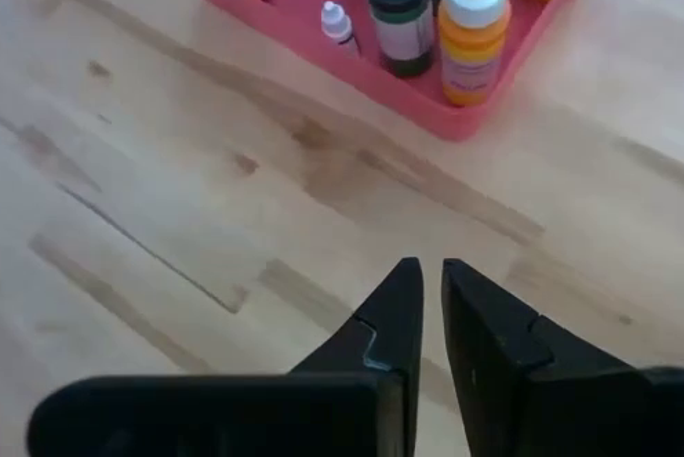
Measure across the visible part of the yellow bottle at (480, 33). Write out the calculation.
Physical span ≈ 3.2 cm
Edges: (439, 33), (505, 33)
Apparent span = 505 - 439 = 66 px
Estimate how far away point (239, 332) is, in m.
0.28
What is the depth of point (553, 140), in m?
0.28
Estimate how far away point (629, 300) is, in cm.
25.2
